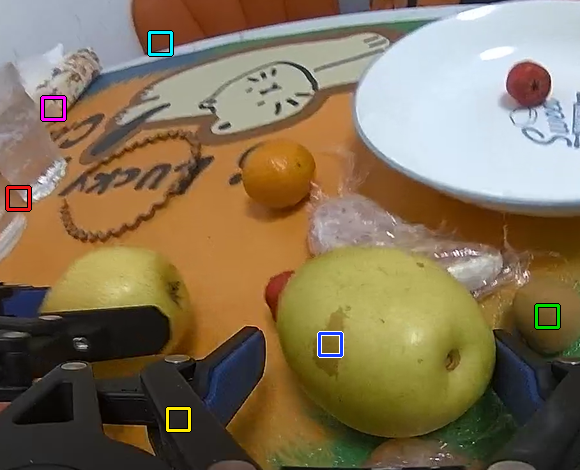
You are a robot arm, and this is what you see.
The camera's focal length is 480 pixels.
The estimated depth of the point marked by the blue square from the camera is 116 mm.
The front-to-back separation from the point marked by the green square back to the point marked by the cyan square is 907 mm.
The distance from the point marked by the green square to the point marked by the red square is 482 mm.
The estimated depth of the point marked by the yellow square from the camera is 75 mm.
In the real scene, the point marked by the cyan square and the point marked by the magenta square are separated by 529 mm, point to point.
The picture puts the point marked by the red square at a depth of 441 mm.
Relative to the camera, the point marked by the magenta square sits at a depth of 602 mm.
